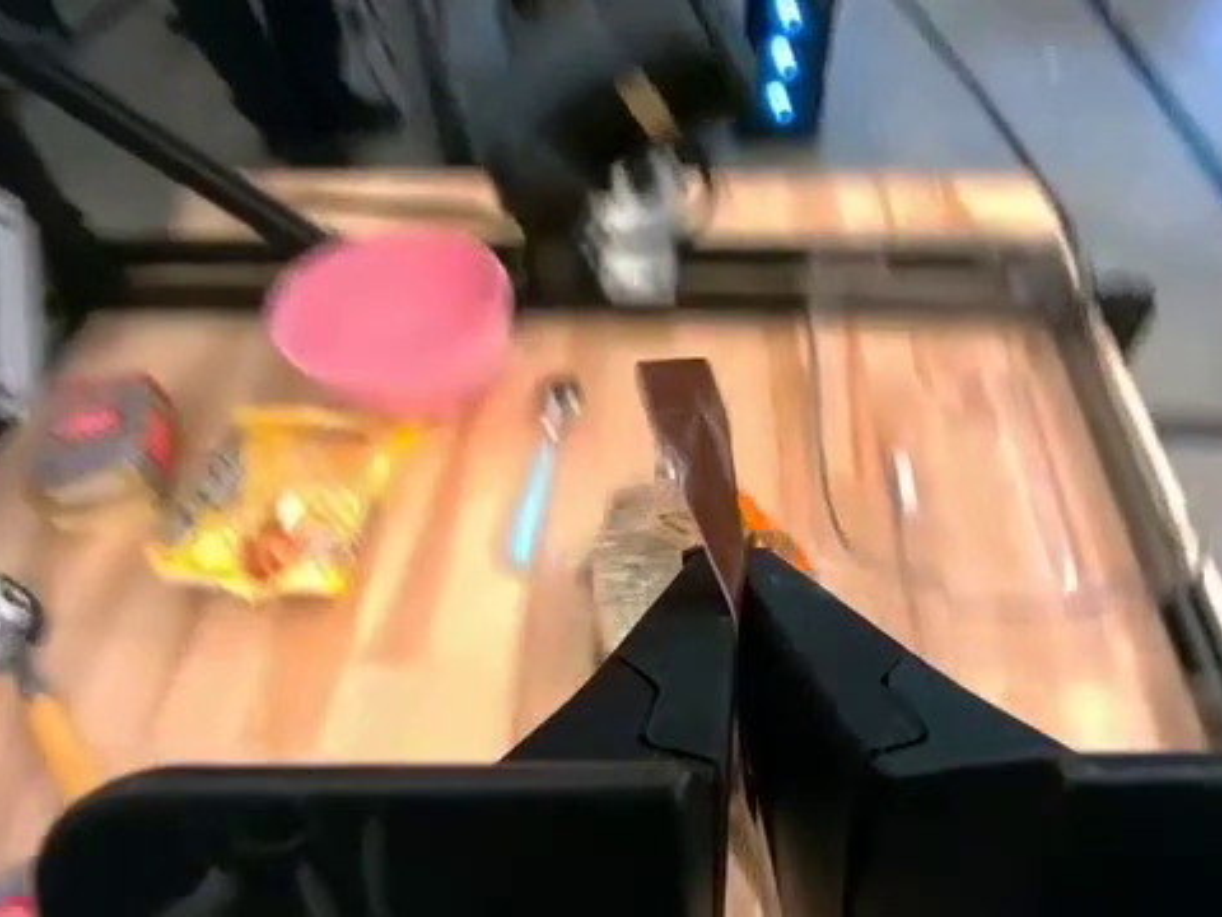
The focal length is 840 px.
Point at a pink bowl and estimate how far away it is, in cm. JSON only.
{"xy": [388, 306], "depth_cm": 57.7}
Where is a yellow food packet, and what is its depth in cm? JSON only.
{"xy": [263, 520], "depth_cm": 45.4}
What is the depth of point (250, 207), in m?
0.564
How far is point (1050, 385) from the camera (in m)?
0.570
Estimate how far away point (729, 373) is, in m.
0.584
